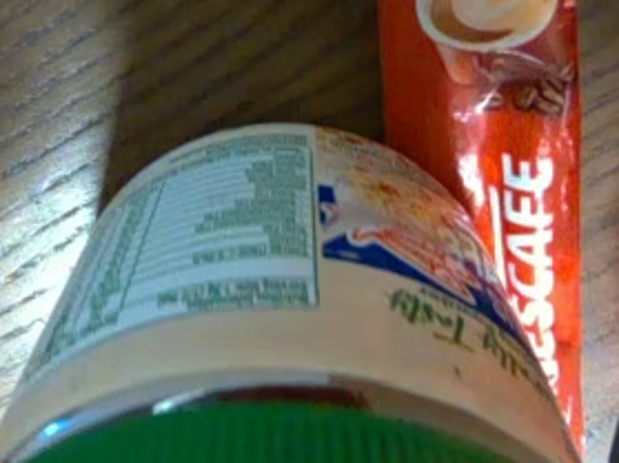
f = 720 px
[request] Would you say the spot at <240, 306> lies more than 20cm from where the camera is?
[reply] no
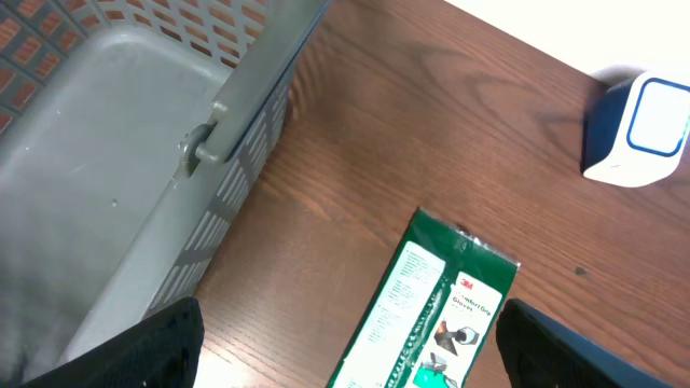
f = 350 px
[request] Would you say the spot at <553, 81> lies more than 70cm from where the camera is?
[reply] no
